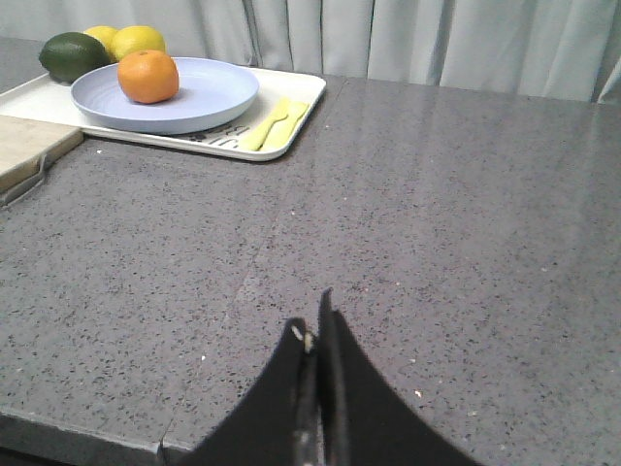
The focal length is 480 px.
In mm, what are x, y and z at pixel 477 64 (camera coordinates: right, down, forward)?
(253, -233, 715)

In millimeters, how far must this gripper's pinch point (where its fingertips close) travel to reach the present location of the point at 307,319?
217

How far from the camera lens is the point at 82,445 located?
0.26 m

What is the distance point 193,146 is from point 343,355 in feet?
1.49

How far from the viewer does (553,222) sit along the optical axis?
1.451 feet

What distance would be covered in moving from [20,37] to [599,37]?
925 millimetres

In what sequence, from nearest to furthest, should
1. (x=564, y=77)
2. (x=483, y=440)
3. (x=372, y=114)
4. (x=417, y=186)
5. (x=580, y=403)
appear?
(x=483, y=440)
(x=580, y=403)
(x=417, y=186)
(x=372, y=114)
(x=564, y=77)

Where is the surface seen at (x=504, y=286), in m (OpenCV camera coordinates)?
(0.150, 0.050, 0.366)

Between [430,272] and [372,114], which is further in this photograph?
[372,114]

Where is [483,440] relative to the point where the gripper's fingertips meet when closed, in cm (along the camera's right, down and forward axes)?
(9.3, 8.7, 14.7)

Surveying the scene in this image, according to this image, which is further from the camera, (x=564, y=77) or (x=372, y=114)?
(x=564, y=77)

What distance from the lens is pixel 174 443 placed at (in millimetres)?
255

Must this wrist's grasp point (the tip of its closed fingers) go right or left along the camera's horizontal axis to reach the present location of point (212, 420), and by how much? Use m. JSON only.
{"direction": "left", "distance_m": 0.056}

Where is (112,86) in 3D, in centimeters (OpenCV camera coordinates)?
(-25.4, -17.5, 62.7)

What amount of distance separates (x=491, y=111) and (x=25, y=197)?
0.57 meters

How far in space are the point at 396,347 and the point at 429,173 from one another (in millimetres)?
247

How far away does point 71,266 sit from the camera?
366mm

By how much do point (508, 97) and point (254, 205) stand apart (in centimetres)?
46.9

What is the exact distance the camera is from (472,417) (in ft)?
0.90

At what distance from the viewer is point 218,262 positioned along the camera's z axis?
37.6 cm

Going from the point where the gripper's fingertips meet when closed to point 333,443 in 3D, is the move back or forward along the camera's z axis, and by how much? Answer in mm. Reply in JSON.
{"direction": "back", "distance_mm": 44}

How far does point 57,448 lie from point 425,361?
22.1 cm

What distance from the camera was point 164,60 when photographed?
589mm

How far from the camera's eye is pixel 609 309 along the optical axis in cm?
35.1

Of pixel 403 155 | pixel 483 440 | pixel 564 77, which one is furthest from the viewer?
pixel 564 77

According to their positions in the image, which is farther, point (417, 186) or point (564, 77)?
point (564, 77)

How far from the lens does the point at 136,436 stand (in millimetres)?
257
